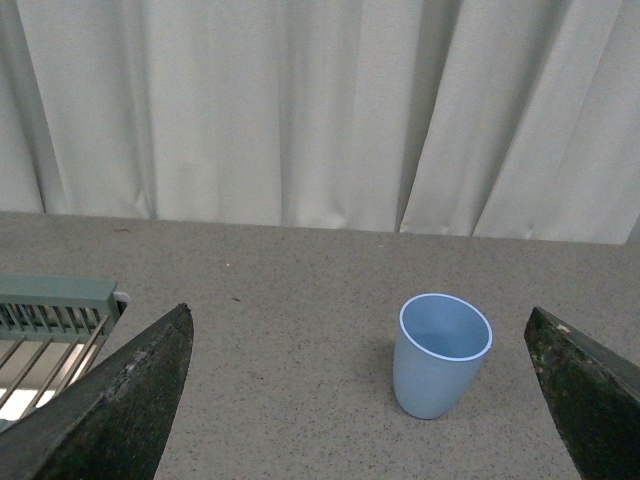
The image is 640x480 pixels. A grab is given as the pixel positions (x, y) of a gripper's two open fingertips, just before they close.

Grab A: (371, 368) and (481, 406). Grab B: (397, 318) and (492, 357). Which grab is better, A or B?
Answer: B

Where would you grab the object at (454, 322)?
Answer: [[390, 328], [489, 366]]

